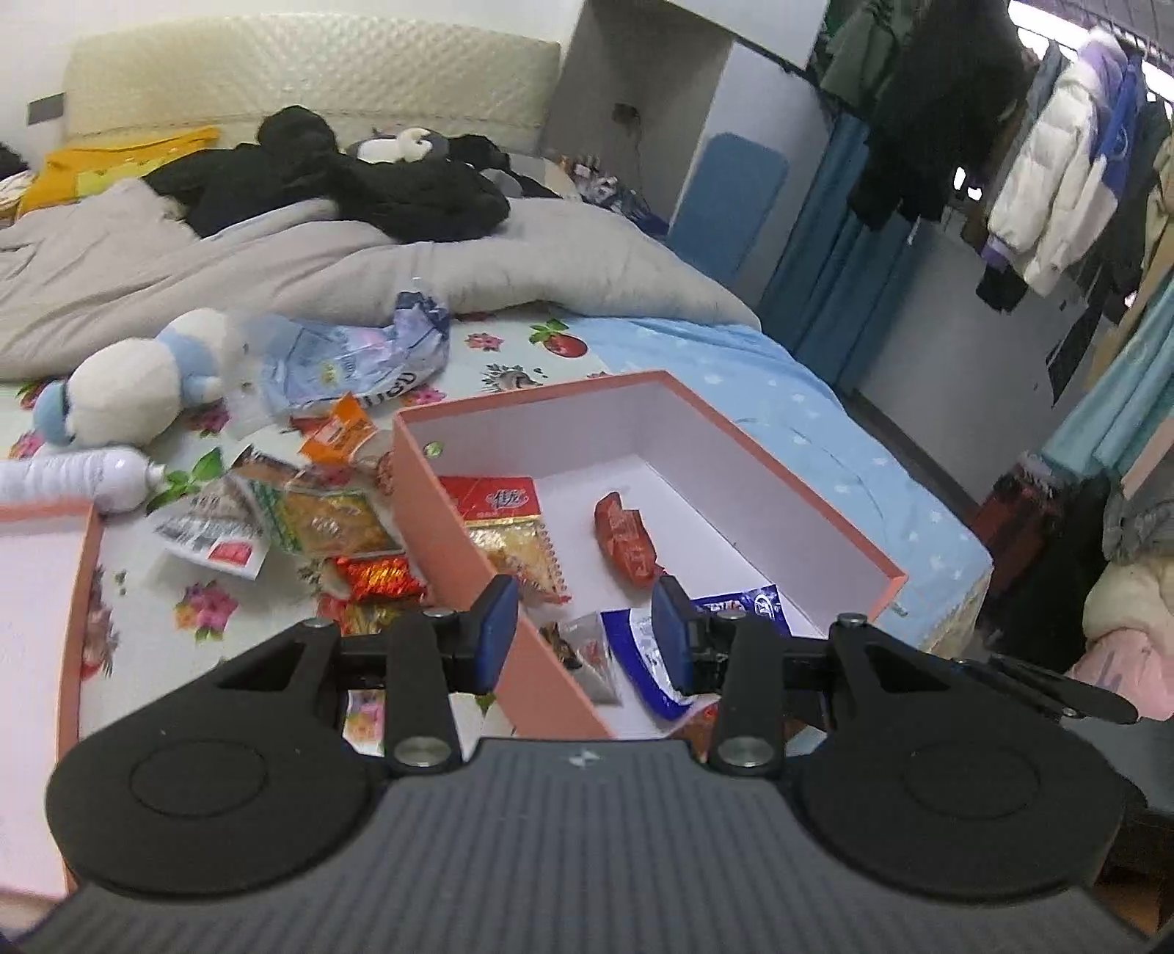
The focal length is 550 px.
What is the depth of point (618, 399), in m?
0.575
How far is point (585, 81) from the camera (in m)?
1.775
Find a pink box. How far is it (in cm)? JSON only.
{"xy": [449, 517], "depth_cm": 35.9}
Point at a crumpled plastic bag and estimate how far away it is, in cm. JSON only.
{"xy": [352, 352], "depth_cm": 61.3}
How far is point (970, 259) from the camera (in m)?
1.717
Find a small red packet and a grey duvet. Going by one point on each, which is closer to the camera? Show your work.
Small red packet: pixel (624, 539), depth ≈ 49.5 cm
Grey duvet: pixel (219, 271), depth ≈ 56.7 cm
Comparison: 49.5 < 56.7
Answer: small red packet
